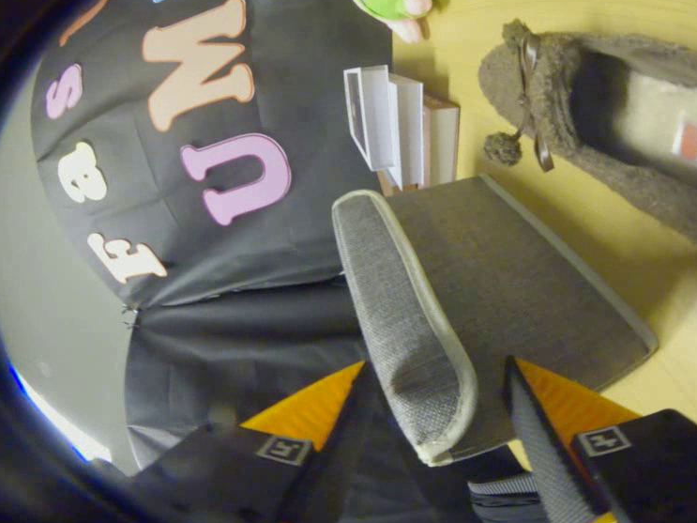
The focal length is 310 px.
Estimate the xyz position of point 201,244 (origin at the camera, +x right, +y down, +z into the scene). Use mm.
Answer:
(-572, -63, 1080)

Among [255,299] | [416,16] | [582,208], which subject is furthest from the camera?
[255,299]

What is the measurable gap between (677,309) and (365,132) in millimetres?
448

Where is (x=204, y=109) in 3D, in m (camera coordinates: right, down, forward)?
(-0.461, -0.472, 0.718)

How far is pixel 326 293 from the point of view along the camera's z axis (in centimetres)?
114.6

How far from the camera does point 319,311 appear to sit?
3.624ft

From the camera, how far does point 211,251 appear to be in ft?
3.632

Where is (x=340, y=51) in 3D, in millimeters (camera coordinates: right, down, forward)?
(-74, -629, 643)

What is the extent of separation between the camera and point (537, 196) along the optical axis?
0.752ft

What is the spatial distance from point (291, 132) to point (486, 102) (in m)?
0.685

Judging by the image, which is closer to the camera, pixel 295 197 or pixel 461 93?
pixel 461 93

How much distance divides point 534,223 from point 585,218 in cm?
5.0

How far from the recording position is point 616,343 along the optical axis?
4.89 inches

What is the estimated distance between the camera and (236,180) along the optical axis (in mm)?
920

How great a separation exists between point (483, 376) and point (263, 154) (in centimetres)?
91.2

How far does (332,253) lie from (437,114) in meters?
0.876

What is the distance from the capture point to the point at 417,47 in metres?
0.398

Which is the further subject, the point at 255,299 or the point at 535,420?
the point at 255,299

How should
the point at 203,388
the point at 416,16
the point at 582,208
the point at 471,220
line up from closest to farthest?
1. the point at 582,208
2. the point at 471,220
3. the point at 416,16
4. the point at 203,388

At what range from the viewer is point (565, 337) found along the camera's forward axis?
140mm

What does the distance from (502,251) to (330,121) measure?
2.541ft

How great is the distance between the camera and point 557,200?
0.659ft
